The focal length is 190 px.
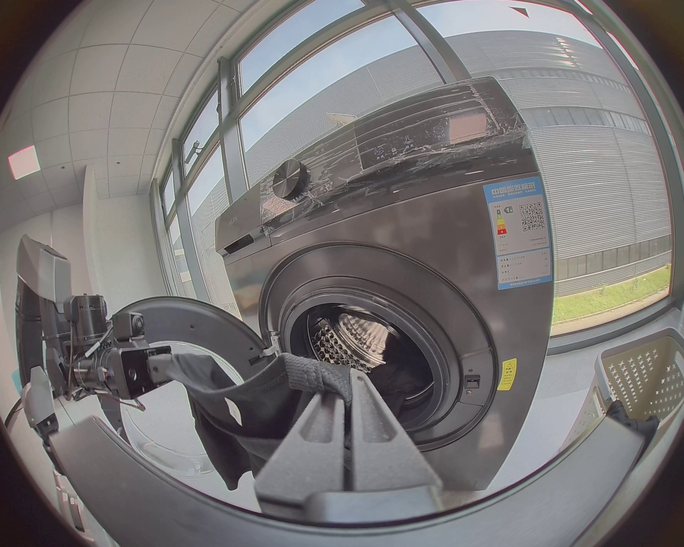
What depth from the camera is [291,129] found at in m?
1.004

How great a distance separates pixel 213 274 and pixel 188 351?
1931 millimetres

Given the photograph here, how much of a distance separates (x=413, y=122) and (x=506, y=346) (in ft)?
0.913

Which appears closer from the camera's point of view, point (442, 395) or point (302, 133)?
point (442, 395)

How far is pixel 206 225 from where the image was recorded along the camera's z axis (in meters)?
1.719

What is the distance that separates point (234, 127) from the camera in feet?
3.771

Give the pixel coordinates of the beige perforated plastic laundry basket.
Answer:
(643, 370)

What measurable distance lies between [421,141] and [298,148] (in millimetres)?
1129

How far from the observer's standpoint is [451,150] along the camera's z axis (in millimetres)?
145

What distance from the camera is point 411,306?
0.744 feet

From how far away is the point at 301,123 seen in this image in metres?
0.961

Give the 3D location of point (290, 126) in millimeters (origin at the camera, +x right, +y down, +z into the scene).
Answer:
(-349, -974, 1003)

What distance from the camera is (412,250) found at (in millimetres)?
200

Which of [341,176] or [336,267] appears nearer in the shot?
[341,176]

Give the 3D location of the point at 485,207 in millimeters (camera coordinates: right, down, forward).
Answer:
(142, -66, 151)

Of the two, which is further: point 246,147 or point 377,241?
point 246,147

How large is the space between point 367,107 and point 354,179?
95.6 cm

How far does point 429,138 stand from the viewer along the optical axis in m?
0.153
